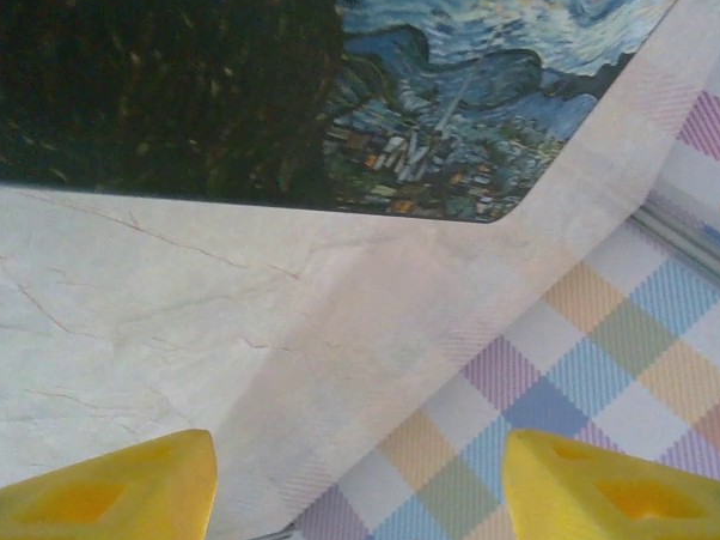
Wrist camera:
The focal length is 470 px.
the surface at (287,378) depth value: 325 millimetres
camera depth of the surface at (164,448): 80 millimetres
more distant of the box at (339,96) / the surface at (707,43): The surface at (707,43)
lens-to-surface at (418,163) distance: 106 millimetres
